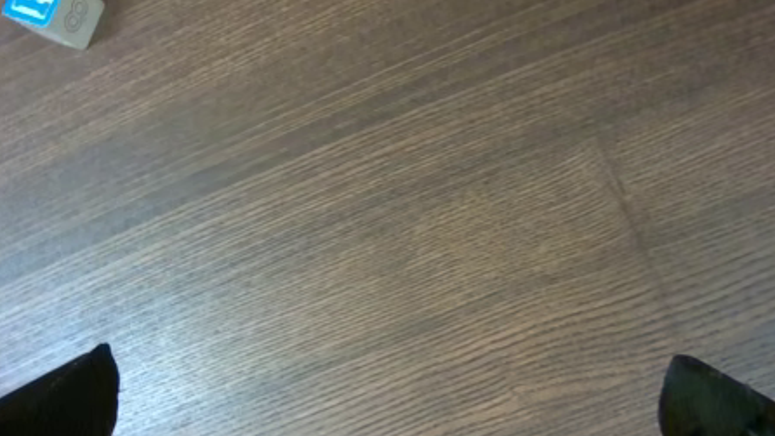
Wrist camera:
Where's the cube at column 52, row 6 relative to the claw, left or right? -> left
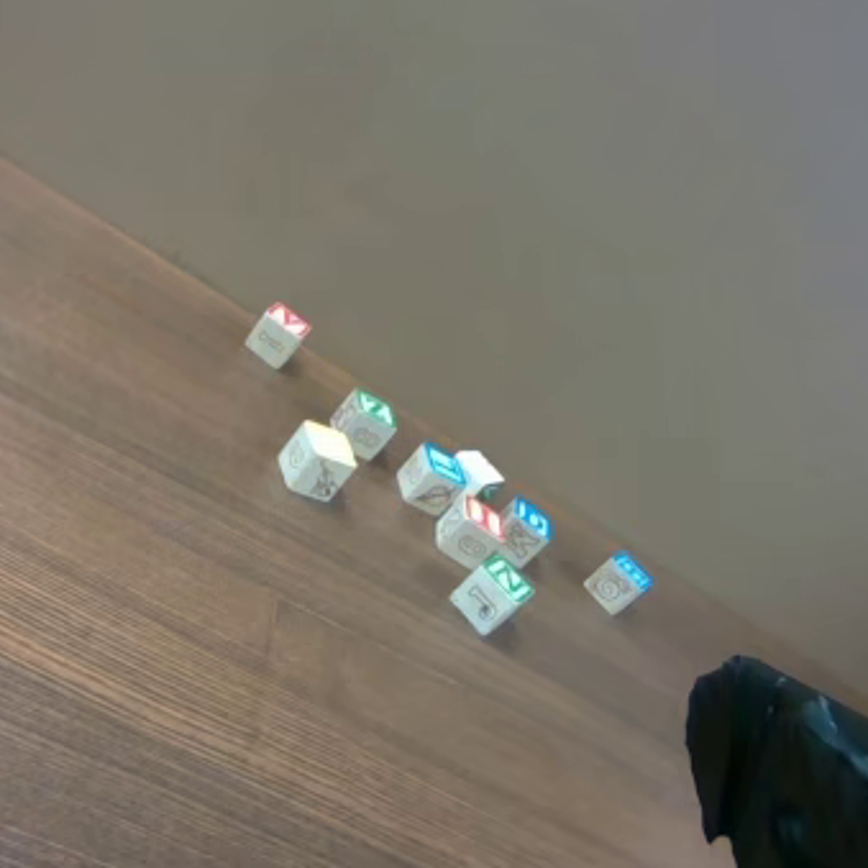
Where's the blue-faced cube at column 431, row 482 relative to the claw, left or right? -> right
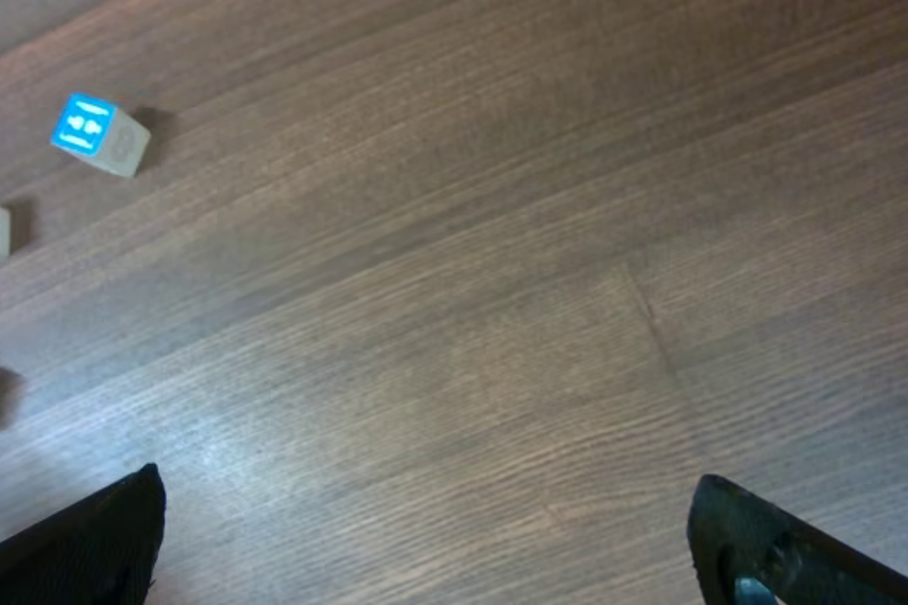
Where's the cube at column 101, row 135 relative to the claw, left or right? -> left
